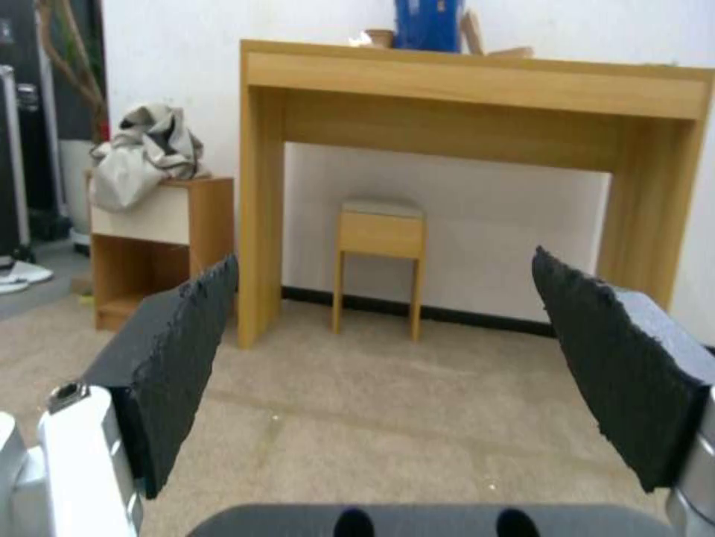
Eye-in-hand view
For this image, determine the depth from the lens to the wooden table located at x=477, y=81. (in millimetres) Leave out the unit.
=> 1129
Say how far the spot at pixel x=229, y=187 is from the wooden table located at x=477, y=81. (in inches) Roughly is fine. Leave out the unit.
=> 39
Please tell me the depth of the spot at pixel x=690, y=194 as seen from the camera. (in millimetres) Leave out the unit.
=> 1028
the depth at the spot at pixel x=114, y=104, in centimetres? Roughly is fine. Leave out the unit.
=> 177
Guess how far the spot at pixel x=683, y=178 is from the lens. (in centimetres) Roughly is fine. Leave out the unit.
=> 103
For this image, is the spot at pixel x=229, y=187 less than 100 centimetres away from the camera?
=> no
